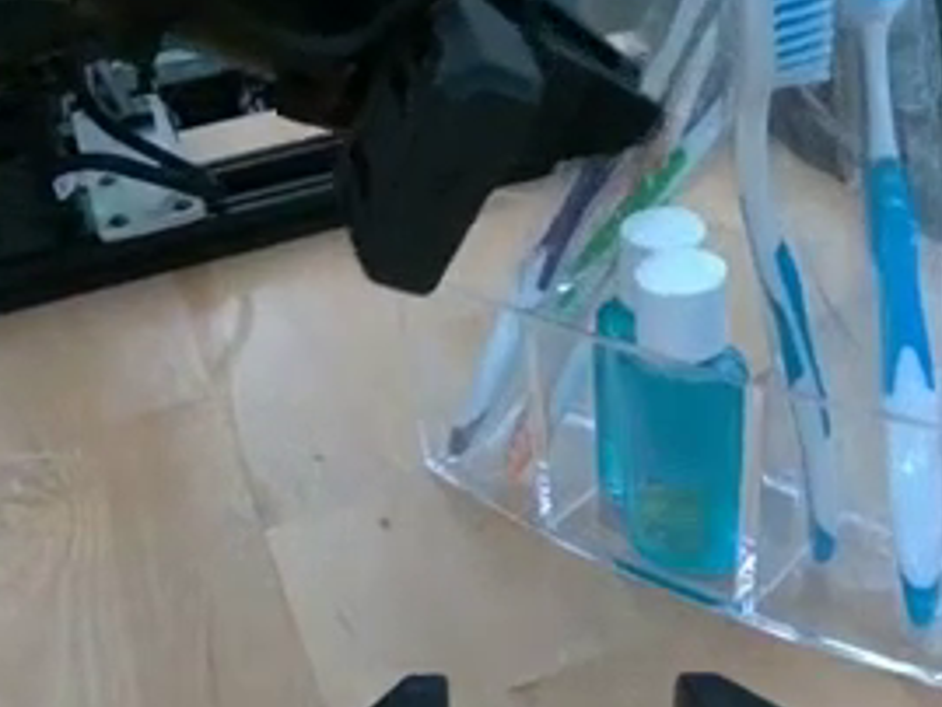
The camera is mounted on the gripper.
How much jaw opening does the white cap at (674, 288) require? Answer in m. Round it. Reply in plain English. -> A grasp on the white cap at (674, 288) requires a jaw opening of about 0.02m.
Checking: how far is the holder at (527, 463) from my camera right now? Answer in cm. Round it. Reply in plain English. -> The camera sees the holder at (527, 463) at a depth of 36cm.
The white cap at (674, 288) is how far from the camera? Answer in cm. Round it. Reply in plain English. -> The white cap at (674, 288) has a depth from the camera of 27cm.
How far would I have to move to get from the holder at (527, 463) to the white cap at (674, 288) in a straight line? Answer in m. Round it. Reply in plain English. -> The segment joining the holder at (527, 463) and the white cap at (674, 288) has a length of 0.10m.
